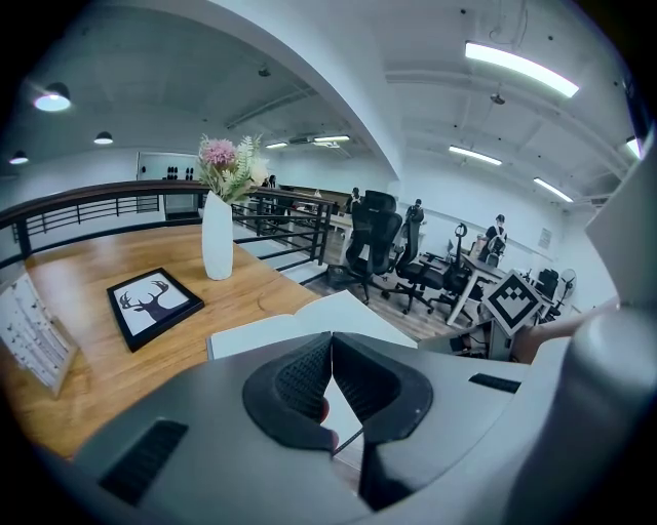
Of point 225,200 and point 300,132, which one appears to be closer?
point 225,200

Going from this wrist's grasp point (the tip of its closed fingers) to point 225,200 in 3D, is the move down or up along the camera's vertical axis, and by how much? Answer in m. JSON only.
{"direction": "up", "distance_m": 0.181}

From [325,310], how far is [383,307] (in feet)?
5.26

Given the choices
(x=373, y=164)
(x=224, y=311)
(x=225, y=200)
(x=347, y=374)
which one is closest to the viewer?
(x=347, y=374)

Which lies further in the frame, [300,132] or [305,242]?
[300,132]

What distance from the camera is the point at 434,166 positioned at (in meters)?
3.60

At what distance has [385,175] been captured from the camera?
4382 millimetres

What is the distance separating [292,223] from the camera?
8.419ft

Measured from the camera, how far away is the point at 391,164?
10.305 ft

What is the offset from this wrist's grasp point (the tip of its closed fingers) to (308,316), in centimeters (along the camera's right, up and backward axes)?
(-4.8, -5.7, -17.8)

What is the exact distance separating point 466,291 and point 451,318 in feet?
1.25

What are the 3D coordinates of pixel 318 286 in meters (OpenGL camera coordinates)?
(-0.126, -0.329, -1.836)

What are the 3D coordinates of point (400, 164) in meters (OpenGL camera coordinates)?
(1.990, 2.641, -3.716)

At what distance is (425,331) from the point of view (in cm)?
139.7

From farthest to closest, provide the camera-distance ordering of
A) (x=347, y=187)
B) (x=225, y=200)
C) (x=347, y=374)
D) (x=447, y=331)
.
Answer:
(x=347, y=187) > (x=447, y=331) > (x=225, y=200) > (x=347, y=374)

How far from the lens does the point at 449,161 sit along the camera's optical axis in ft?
11.00

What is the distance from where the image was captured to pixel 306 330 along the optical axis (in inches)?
9.93

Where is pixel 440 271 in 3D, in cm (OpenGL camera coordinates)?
(142.9, -15.6, -174.1)

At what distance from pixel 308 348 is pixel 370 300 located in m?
1.82

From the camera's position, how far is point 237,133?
4.26 meters

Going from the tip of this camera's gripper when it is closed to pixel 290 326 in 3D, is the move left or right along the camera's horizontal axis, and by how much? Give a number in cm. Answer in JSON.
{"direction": "left", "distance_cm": 7.5}

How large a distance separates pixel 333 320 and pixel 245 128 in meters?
6.86

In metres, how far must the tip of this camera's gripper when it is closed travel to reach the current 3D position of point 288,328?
0.17

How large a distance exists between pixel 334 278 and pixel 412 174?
4.21 m

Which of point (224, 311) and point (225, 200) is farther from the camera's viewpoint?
point (225, 200)

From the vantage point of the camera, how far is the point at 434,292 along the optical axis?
7.136 feet

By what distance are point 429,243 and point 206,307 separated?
16.860ft
